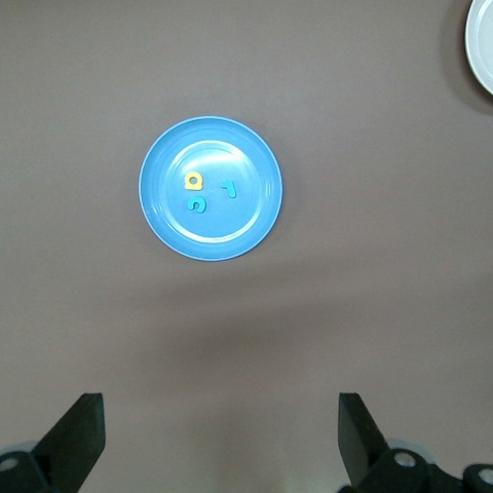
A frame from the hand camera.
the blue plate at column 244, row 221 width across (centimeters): 20
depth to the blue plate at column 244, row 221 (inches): 23
